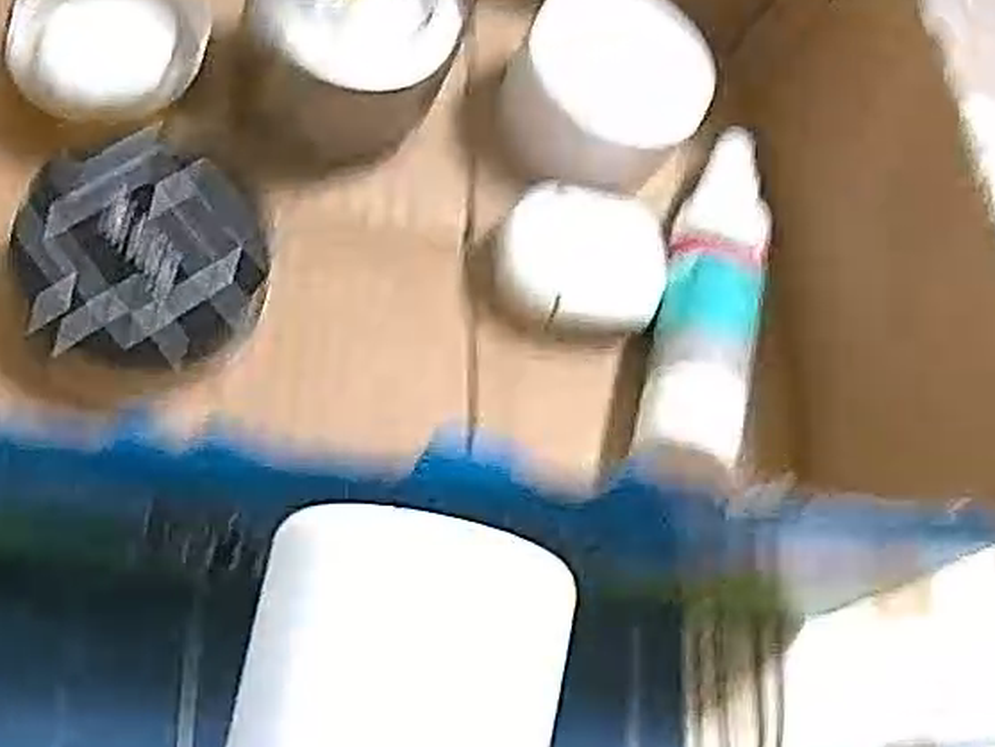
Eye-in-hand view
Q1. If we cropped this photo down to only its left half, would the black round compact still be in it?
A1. yes

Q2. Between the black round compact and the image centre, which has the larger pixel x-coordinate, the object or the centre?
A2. the centre

